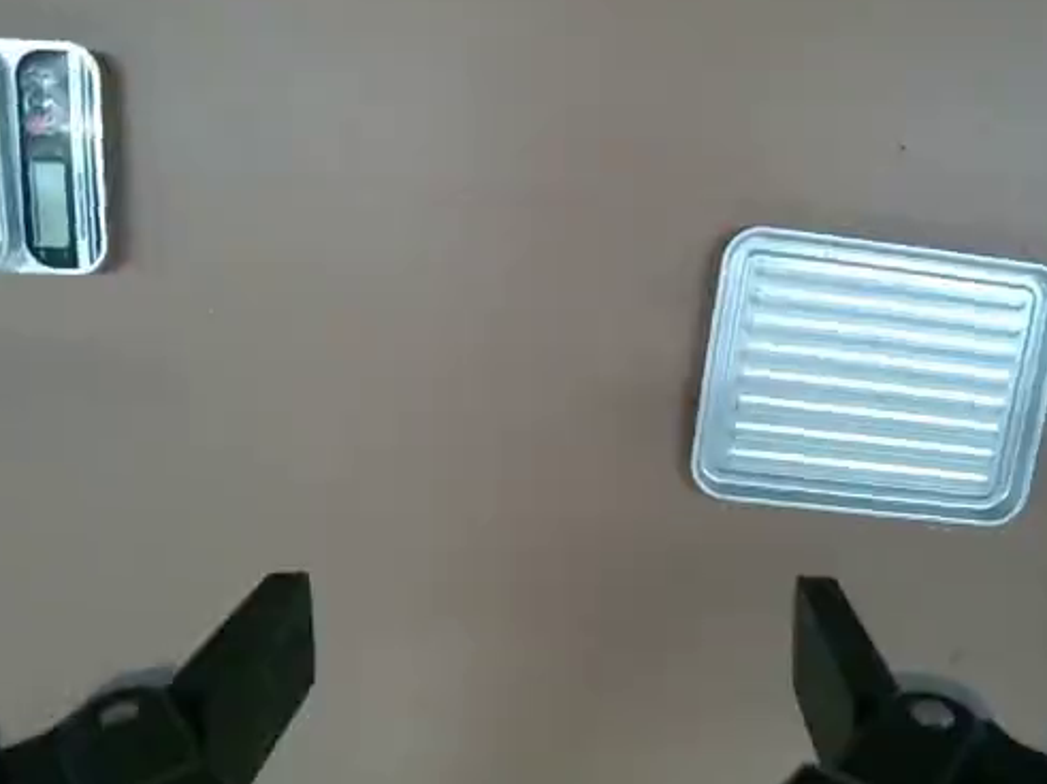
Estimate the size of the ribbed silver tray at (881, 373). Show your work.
Real span ≈ 25.7 cm
Edges: (707, 357), (1045, 404)
Apparent span = √((1045 − 707)² + (404 − 357)²) = 341 px
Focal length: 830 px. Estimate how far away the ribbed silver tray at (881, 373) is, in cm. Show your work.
Depth = focal length × real span ÷ apparent span = 830 × 25.7 ÷ 341 = 62.6 cm
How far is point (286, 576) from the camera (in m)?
0.132
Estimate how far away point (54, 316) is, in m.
0.565
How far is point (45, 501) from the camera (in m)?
0.585
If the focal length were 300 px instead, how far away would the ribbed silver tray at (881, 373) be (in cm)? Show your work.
Depth = focal length × real span ÷ apparent span = 300 × 25.7 ÷ 341 = 22.6 cm
